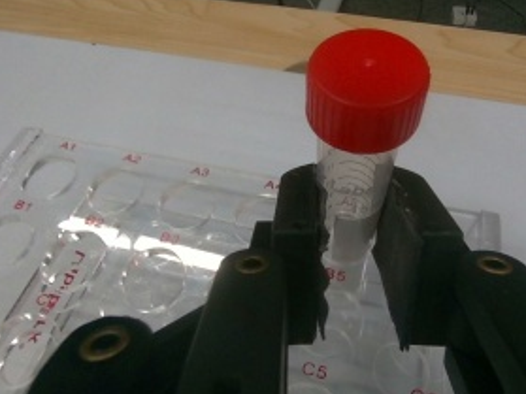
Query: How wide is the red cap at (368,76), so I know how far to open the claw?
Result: My estimate is 1.6 cm.
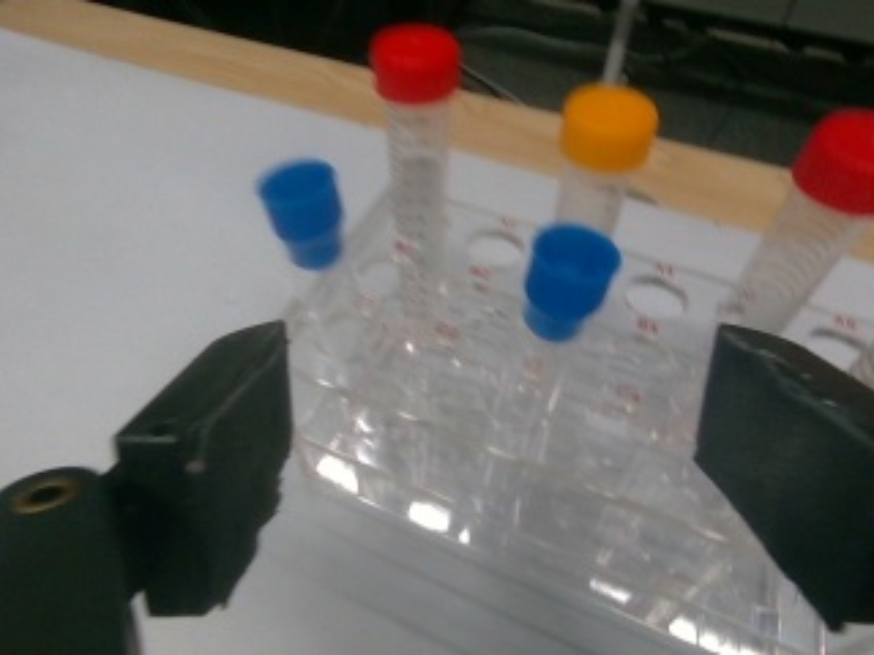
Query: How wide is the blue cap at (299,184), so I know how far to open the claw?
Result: My estimate is 1.5 cm.
